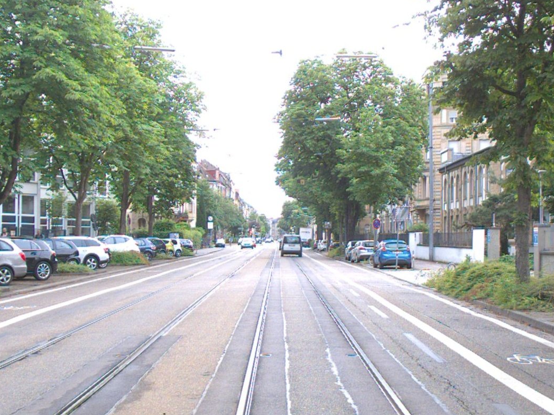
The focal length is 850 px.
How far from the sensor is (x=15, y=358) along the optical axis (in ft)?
35.8

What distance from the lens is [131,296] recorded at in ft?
73.3

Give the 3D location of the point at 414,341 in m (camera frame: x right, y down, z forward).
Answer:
(2.10, 1.96, 12.99)

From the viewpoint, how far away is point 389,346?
12256 millimetres

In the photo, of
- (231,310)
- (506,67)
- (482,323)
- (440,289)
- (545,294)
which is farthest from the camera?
(440,289)

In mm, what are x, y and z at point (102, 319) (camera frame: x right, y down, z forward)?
(-3347, 2039, 16341)

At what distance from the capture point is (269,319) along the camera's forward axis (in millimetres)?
16346

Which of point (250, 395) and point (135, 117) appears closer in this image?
point (250, 395)

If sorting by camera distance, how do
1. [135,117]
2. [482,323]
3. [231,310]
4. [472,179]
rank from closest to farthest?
[482,323] < [231,310] < [135,117] < [472,179]

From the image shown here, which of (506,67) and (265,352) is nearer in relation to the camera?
(265,352)

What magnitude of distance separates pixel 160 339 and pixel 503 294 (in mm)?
9865

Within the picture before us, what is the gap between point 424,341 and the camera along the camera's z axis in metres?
13.0

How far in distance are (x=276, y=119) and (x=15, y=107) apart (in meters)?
40.2

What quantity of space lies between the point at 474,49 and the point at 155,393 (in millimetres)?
18358

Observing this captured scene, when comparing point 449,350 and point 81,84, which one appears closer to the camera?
point 449,350

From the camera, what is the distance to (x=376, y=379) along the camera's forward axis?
367 inches

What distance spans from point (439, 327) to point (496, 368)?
16.1 ft

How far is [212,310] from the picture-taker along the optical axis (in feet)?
59.2

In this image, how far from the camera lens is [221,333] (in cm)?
1386

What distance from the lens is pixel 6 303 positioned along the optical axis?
2086 centimetres

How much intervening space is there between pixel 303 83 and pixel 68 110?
39501mm

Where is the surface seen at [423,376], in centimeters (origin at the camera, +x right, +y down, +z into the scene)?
(167, 184, 965)

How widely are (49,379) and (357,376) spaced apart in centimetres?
340
